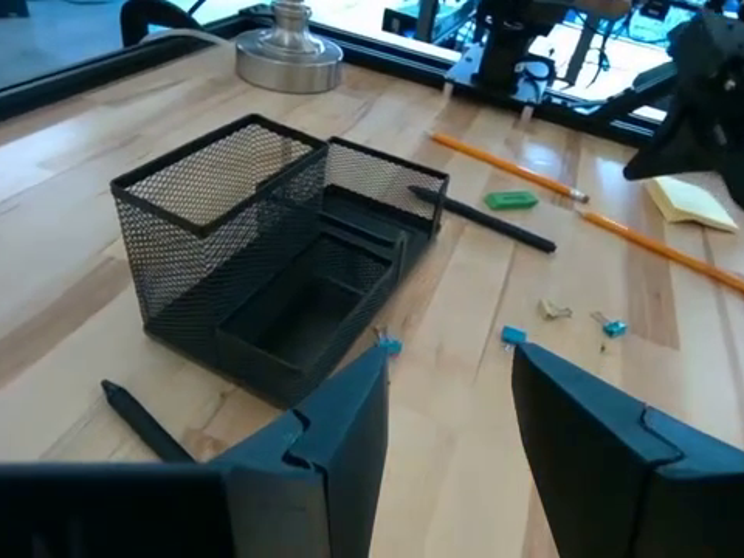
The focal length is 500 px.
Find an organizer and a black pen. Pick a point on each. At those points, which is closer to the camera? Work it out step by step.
Organizer: pixel (278, 230), depth ≈ 27.6 cm
Black pen: pixel (123, 403), depth ≈ 24.4 cm
Depths: 24.4 < 27.6
Closer: black pen
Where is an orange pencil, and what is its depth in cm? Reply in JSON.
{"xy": [440, 138], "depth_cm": 54.5}
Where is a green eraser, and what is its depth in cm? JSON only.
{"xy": [502, 200], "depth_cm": 46.1}
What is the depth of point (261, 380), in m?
0.256
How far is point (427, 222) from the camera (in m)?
0.404
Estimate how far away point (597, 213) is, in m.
0.486
